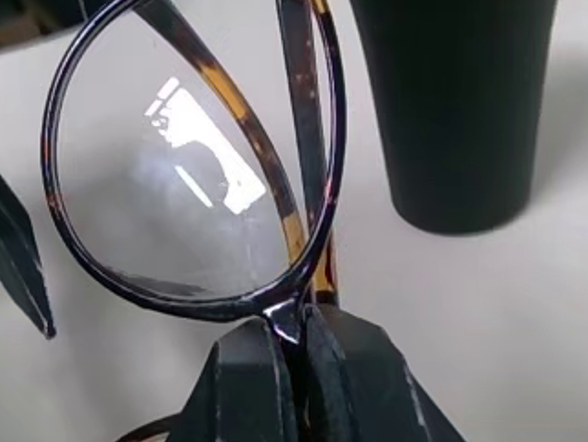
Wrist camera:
| the surface at (256, 384) → the surface at (355, 386) length | 1.0 cm |
| the surface at (90, 386) range from camera | 27.3 cm |
| the surface at (490, 238) distance from viewpoint | 30.2 cm |
| the surface at (256, 384) distance from viewpoint | 7.5 cm |
| dist the surface at (125, 406) to the surface at (90, 386) | 2.1 cm |
| depth of the surface at (61, 395) | 27.2 cm |
| camera-to-surface at (355, 386) distance | 7.3 cm |
| shallower of the surface at (125, 406) and the surface at (263, 327) | the surface at (263, 327) |
